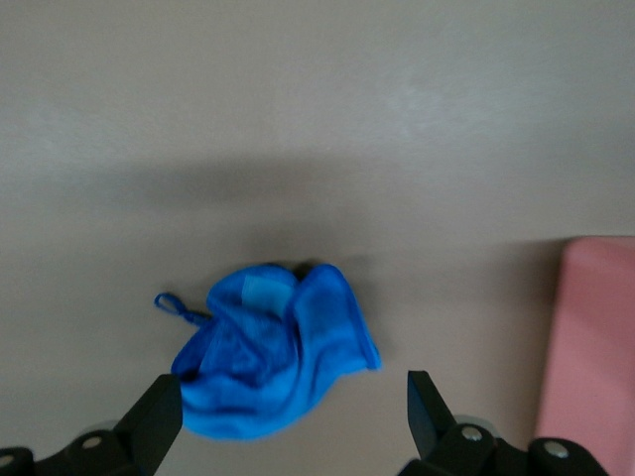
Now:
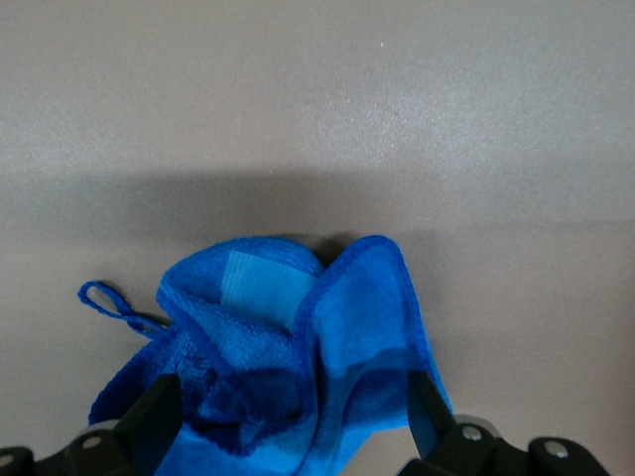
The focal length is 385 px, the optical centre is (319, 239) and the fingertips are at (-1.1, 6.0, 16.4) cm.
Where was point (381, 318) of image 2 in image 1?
[334, 309]
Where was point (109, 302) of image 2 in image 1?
[172, 305]
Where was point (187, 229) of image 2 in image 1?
[217, 260]
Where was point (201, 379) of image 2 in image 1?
[231, 348]
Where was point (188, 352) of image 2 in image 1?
[223, 333]
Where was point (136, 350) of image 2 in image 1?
[191, 334]
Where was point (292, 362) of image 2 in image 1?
[283, 336]
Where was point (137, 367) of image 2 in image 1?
[193, 344]
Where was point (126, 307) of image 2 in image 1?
[182, 308]
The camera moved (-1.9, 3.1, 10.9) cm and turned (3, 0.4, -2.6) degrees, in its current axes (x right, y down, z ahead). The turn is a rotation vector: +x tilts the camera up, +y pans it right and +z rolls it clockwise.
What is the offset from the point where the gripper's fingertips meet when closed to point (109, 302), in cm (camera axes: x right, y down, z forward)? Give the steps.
Match in image 1: (172, 305)
Lens distortion: small
With the camera's turn undone = (172, 305) rotated by (-3, -0.4, 2.6) degrees = (164, 319)
Parallax in x = 164 - 109 = 55 px
Pixels from centre = 164 - 319 = -155 px
Depth = (focal length * move right - pixels from centre * move ahead) / parallax = (385 * (-1.9) - (-155) * 10.9) / 55 = (-731.5 - (-1689.5)) / 55 = 958 / 55 = 17.4 cm
Right of the camera = (x - centre x) * depth / focal length = (109 - 319) * 17.4 / 385 = -9.5 cm
Down from the camera = (y - centre y) * depth / focal length = (302 - 239) * 17.4 / 385 = 2.8 cm
From the fingertips = (right, down, depth) - fingertips = (-9.5, 2.8, 17.4) - (-1.1, 6.0, 16.4) = (-8.4, -3.2, 1.0) cm
Between the fingers? no
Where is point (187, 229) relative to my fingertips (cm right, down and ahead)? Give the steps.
Match in image 1: (217, 260)
Lens distortion: small
With the camera's turn undone = (217, 260) rotated by (-3, -0.4, 2.6) degrees = (212, 276)
Parallax in y = 276 - 229 = 47 px
Pixels from centre = 276 - 239 = 37 px
Depth = (focal length * move down - pixels from centre * move ahead) / parallax = (385 * 3.1 - 37 * 10.9) / 47 = (1193.5 - 403.3) / 47 = 790.2 / 47 = 16.8 cm
Right of the camera = (x - centre x) * depth / focal length = (187 - 319) * 16.8 / 385 = -5.8 cm
Down from the camera = (y - centre y) * depth / focal length = (229 - 239) * 16.8 / 385 = -0.4 cm
From the fingertips = (right, down, depth) - fingertips = (-5.8, -0.4, 16.8) - (-1.1, 6.0, 16.4) = (-4.7, -6.4, 0.4) cm
Between the fingers? no
